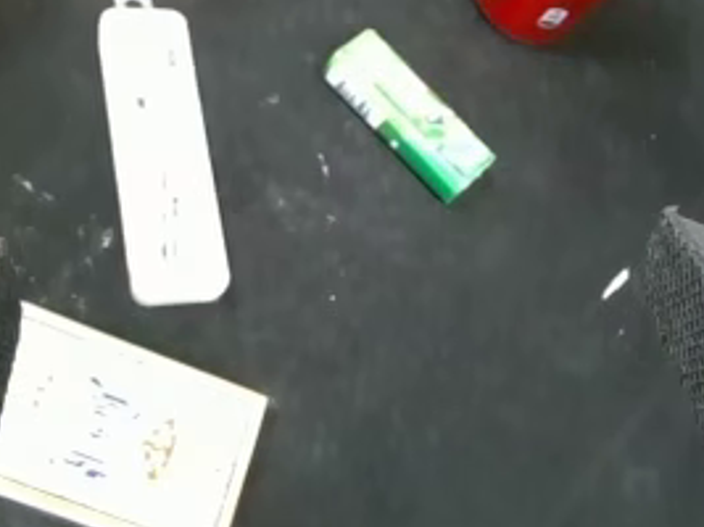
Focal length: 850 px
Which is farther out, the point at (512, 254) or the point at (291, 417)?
point at (512, 254)
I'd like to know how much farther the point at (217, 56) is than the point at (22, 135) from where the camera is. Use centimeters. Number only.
5.1
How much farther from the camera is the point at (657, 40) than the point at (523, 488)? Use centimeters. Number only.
13.8
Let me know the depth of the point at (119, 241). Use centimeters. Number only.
31.7
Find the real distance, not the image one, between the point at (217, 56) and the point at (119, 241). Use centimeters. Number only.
10.0
